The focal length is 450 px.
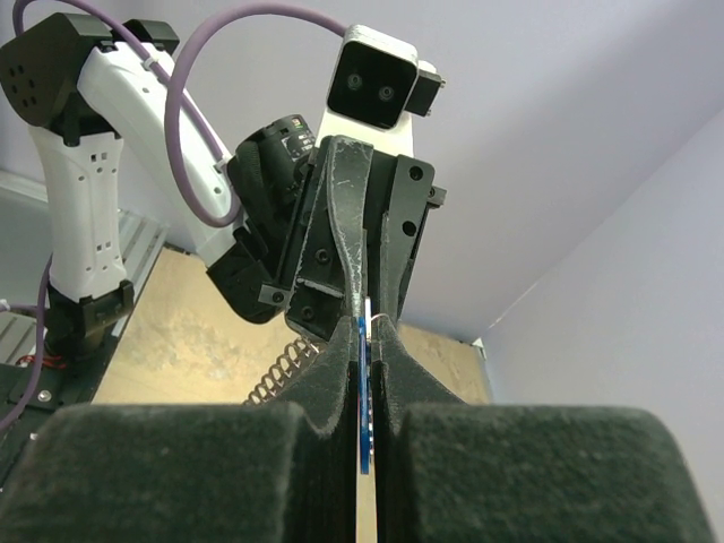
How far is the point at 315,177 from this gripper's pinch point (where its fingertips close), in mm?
109

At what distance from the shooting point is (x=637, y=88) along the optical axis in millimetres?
696

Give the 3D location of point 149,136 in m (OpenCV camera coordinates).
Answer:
(-0.169, -0.109, 0.340)

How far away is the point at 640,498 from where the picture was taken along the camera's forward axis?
0.030 m

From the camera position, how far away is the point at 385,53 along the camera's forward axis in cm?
22.6

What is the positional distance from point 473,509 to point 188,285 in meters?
0.812

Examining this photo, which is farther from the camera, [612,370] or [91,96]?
[612,370]

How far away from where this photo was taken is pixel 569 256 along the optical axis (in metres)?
0.915

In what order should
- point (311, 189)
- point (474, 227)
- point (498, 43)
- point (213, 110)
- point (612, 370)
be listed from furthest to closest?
point (474, 227) → point (612, 370) → point (213, 110) → point (498, 43) → point (311, 189)

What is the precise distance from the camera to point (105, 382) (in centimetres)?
59.9

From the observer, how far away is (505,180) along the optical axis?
2.621ft

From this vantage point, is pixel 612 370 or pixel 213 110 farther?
pixel 612 370

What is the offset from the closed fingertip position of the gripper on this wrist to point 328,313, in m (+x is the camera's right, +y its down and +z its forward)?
(-0.018, 0.001, 0.056)

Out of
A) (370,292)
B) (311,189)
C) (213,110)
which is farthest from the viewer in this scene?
(213,110)

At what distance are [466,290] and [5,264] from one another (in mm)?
821

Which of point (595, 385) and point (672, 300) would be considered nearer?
point (672, 300)

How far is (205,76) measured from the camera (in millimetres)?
657

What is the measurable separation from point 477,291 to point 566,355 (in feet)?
0.750

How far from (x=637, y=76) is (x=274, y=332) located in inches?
28.54

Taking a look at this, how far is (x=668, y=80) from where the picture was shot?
68.8cm

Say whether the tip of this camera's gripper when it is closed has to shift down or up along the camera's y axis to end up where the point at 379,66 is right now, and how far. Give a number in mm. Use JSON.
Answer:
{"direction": "up", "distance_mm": 126}

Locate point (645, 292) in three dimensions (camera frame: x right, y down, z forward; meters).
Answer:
(0.464, 0.025, 0.740)

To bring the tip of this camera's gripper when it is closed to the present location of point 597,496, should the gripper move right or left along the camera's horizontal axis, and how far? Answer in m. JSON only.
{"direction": "right", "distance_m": 0.017}

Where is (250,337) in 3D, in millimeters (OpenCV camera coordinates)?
(-204, 103, 761)

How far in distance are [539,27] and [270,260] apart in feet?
1.840

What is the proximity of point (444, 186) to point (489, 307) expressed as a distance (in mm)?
350

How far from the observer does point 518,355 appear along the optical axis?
955mm
